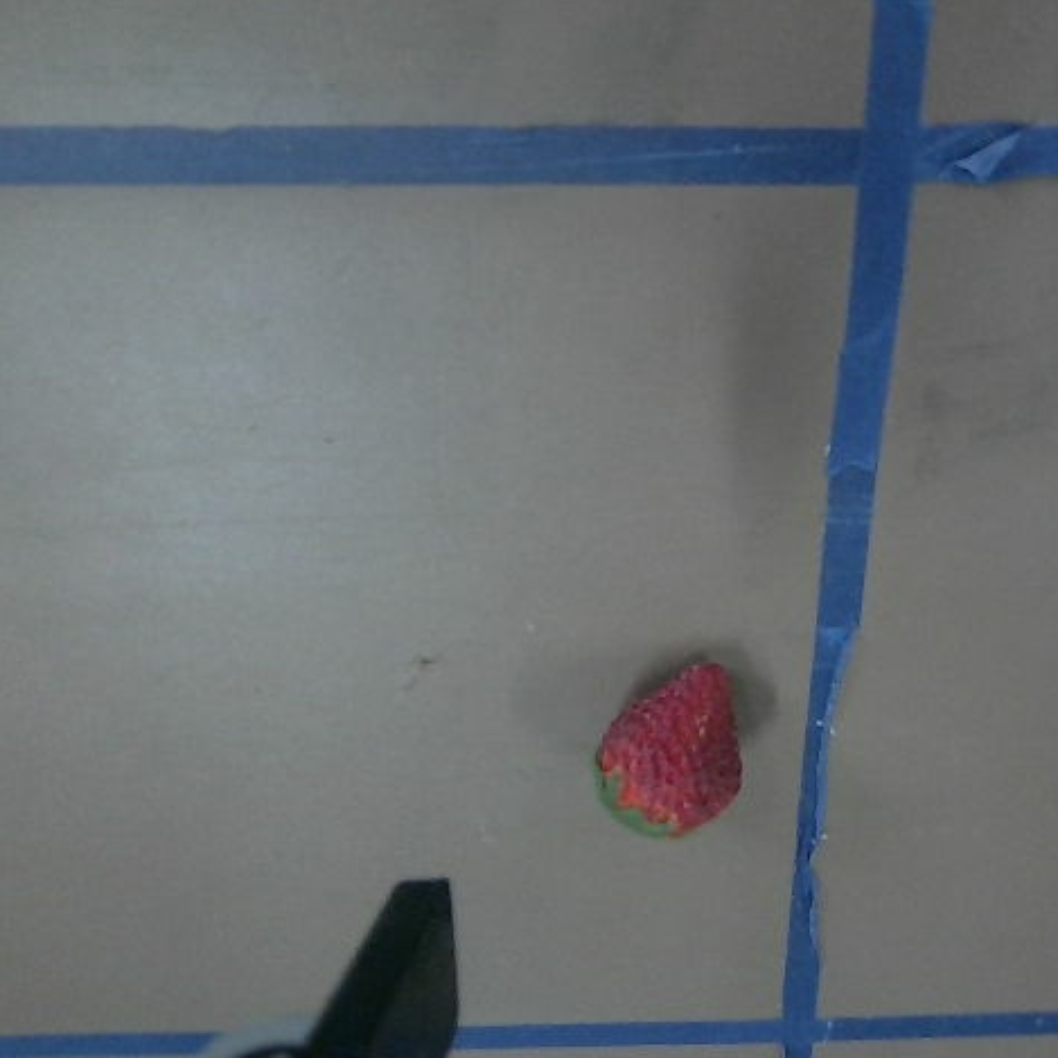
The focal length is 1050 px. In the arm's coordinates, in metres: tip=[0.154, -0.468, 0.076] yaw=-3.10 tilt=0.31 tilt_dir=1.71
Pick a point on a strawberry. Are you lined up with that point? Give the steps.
Strawberry: at (671, 770)
Where the gripper would land: (730, 633)
Offset right in the picture ≈ -0.015 m
Offset up in the picture ≈ -0.016 m
Picture right, in the arm's axes = (cos(yaw), sin(yaw)) = (cos(-3.10), sin(-3.10)) = (-0.999, -0.042)
Picture up, in the arm's axes = (-sin(yaw), cos(yaw)) = (0.042, -0.999)
Move = offset right × picture right + offset up × picture up = -0.015 × (-0.999, -0.042) + (-0.016) × (0.042, -0.999) = (0.014, 0.017) m
Goal = tip + move = (0.154, -0.468) + (0.014, 0.017) = (0.168, -0.451) m
Length of the move = √(0.014² + 0.017²) = 0.022 m
Lined up (within 0.02 m)? 0.022 ≥ 0.02, so no
